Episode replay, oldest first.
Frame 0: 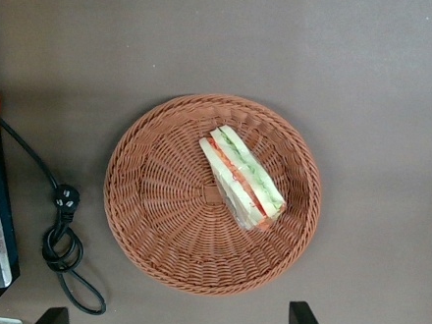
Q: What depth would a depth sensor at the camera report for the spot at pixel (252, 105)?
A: 19.1 in
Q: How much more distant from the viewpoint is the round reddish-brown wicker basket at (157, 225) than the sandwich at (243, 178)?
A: 4.2 in
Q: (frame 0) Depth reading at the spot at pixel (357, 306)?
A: 24.4 in
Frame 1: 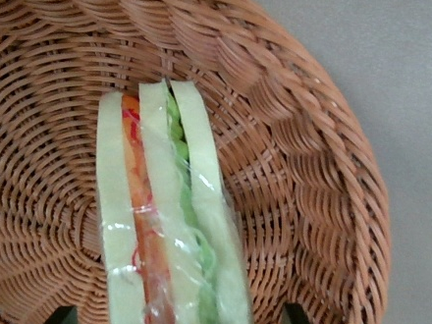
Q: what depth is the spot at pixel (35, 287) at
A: 9.6 in
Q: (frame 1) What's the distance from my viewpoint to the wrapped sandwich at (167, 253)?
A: 5.2 in
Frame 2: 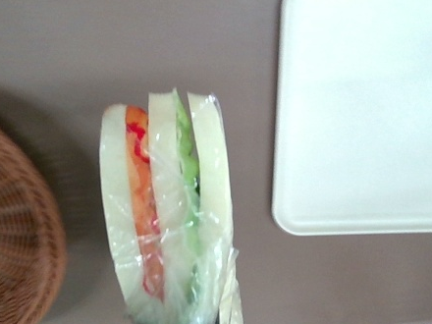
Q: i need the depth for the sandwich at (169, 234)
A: 5.3 in
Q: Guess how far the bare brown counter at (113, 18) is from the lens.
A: 13.9 in
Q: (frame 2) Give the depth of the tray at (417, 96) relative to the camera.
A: 15.0 in
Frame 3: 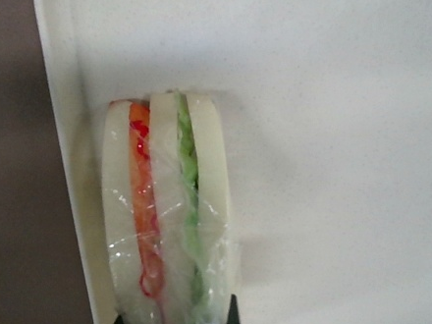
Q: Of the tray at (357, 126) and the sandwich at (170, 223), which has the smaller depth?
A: the sandwich
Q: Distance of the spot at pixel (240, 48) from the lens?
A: 6.9 in
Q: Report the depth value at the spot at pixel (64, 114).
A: 7.1 in
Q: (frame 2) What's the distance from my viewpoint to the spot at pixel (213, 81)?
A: 14.7 in
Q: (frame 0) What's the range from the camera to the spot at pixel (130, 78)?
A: 20.8 in
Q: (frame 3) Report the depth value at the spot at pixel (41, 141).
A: 7.3 in
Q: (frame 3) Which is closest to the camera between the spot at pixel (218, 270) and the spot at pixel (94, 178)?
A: the spot at pixel (218, 270)
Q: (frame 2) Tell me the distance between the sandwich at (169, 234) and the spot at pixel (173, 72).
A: 10.3 in
